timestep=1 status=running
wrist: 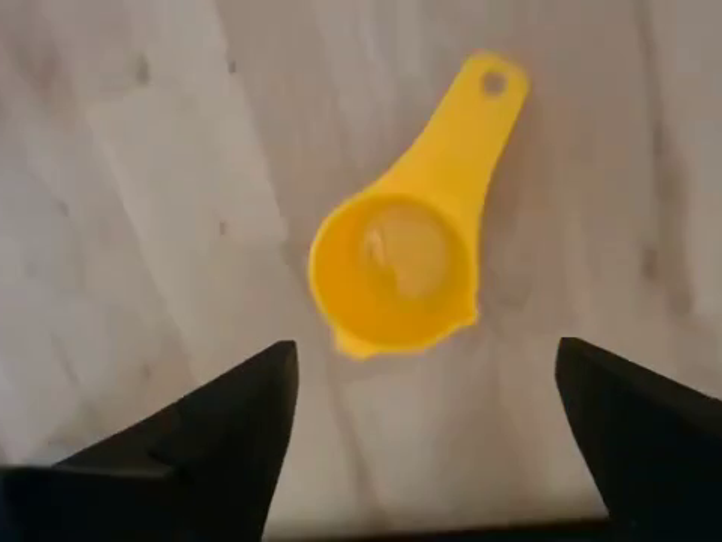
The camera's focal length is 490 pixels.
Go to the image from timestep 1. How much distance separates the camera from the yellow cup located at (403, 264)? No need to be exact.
Approximately 25 cm
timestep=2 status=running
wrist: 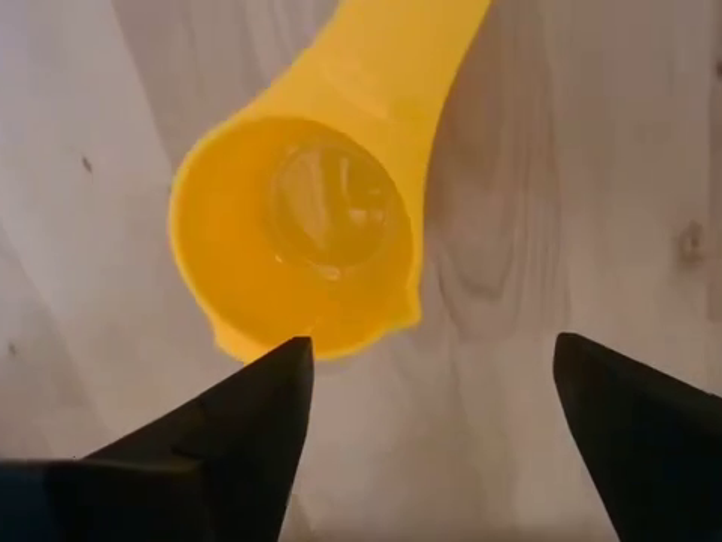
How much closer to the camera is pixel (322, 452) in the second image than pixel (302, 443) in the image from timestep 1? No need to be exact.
8 cm
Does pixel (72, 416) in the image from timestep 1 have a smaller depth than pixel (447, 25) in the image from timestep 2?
Nope
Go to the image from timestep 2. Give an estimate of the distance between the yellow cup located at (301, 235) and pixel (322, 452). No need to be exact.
Approximately 11 cm
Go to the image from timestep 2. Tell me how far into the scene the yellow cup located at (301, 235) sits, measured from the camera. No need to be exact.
Approximately 18 cm
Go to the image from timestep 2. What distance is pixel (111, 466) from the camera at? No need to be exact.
Approximately 4 cm
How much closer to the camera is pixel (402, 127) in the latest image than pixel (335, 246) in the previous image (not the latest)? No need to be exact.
11 cm
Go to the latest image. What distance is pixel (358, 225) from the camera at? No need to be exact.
Approximately 17 cm
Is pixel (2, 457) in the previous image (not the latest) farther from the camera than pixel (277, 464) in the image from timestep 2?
Yep
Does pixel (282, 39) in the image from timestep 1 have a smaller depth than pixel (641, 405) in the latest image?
Nope
